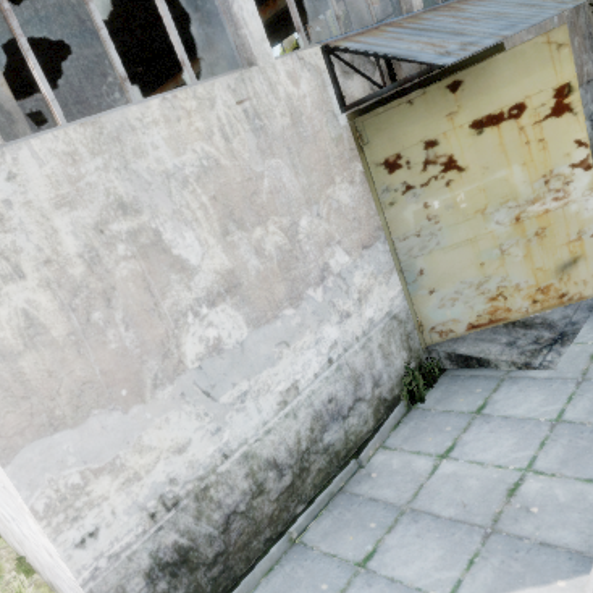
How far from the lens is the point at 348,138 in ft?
26.7

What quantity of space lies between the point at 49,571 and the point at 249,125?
20.3 ft

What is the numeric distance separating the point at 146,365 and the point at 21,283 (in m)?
1.52

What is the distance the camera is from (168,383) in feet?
18.1

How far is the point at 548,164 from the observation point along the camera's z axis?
8258 mm

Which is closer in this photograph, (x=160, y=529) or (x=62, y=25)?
(x=160, y=529)

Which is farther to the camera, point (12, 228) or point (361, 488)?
point (361, 488)

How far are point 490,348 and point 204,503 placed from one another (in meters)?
5.41

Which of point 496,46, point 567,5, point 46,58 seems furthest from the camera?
point 46,58

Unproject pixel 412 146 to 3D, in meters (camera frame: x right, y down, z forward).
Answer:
(1.63, -2.16, 8.29)

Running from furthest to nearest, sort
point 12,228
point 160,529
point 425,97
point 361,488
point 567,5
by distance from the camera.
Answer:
point 567,5 → point 425,97 → point 361,488 → point 160,529 → point 12,228

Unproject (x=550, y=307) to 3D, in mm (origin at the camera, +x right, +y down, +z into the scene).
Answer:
(3904, 250, 8883)

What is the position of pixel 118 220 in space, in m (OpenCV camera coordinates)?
(-1.87, -0.78, 5.28)

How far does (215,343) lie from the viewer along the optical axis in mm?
6040

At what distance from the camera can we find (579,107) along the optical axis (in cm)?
802

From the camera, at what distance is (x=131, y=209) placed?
541cm

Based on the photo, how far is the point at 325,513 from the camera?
661 centimetres

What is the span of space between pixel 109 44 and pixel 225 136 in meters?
1.60

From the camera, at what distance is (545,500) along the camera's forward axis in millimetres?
5750

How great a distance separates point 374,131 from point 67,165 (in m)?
4.83

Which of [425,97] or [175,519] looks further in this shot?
[425,97]

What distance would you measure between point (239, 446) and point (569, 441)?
3887mm

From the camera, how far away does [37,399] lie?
4.47 m
